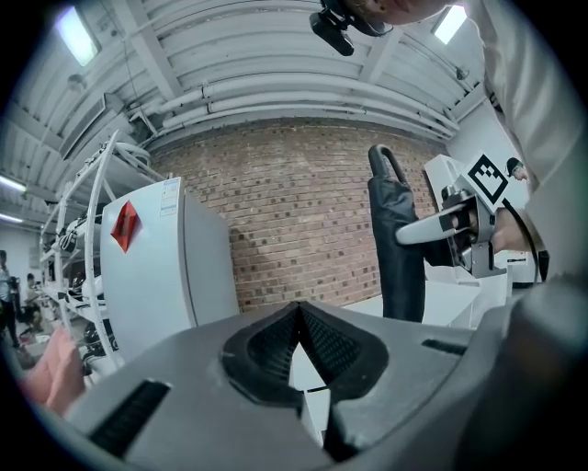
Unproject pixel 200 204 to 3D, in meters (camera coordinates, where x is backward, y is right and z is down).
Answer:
(-0.548, -0.422, -0.131)

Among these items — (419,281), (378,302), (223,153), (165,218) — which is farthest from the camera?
(223,153)

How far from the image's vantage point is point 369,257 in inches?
40.74

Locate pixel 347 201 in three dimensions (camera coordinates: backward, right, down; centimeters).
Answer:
(-108.4, 43.3, -26.9)

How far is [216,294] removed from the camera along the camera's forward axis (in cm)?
57.2

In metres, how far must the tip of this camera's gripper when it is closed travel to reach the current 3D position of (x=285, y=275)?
0.888

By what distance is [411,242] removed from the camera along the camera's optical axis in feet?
0.482

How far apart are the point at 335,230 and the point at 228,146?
1.191 metres

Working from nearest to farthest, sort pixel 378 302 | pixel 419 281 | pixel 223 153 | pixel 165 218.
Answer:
pixel 419 281, pixel 165 218, pixel 378 302, pixel 223 153

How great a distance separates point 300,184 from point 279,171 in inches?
8.04

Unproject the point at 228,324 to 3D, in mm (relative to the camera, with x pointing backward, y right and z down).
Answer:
(-66, -38, 52)

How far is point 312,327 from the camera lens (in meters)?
0.085

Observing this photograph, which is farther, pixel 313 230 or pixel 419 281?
pixel 313 230

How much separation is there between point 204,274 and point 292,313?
56.7 centimetres

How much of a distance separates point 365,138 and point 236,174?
1342mm

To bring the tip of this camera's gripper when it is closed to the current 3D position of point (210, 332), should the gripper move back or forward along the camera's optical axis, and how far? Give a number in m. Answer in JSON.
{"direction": "back", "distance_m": 0.053}

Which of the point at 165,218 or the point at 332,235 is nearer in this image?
the point at 165,218

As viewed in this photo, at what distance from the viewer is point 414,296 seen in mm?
154

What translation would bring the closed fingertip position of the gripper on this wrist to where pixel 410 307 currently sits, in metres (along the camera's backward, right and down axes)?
(-0.042, 0.158, 0.053)

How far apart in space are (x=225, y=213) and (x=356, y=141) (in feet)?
4.652

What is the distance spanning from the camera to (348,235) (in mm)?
1043

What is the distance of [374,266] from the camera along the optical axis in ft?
3.370

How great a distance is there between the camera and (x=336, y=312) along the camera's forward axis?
0.280 ft

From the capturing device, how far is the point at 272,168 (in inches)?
41.96

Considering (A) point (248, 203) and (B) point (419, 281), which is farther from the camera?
(A) point (248, 203)

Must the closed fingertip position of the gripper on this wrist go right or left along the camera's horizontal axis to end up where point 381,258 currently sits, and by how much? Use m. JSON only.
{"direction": "right", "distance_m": 0.120}

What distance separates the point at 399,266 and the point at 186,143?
5.890 ft
